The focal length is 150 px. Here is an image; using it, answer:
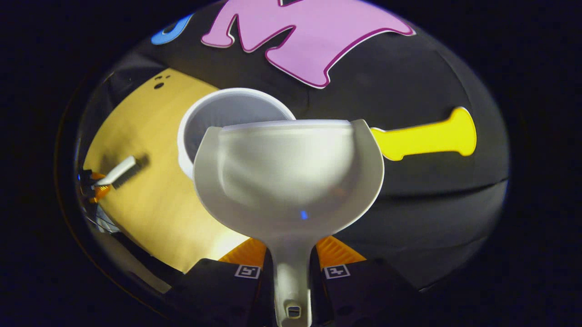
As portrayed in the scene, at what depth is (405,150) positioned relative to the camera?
0.29m

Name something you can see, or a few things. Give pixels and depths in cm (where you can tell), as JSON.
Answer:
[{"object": "broom", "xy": [119, 172]}, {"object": "white dustpan", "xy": [288, 176], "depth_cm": 17.9}, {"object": "bin", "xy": [227, 113], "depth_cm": 29.0}]

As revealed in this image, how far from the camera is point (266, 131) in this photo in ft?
0.59

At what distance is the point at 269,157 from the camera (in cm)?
18.2

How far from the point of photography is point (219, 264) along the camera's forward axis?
0.07m

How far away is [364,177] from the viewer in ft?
0.51

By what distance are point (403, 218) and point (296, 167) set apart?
0.66 meters

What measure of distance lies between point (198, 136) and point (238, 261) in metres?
0.27

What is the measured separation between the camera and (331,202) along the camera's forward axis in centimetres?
16.2

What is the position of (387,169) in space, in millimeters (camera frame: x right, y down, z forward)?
(334, 10, 430)

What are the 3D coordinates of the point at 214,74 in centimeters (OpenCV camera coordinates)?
(-28.3, -38.5, 37.4)

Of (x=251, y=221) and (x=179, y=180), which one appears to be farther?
(x=179, y=180)

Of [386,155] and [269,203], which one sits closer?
[269,203]

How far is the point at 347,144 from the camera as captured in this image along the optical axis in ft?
0.59

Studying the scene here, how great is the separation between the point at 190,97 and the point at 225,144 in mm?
525

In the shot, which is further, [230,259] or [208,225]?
[208,225]

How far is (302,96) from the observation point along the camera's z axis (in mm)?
328

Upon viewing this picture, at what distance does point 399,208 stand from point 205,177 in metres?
0.73
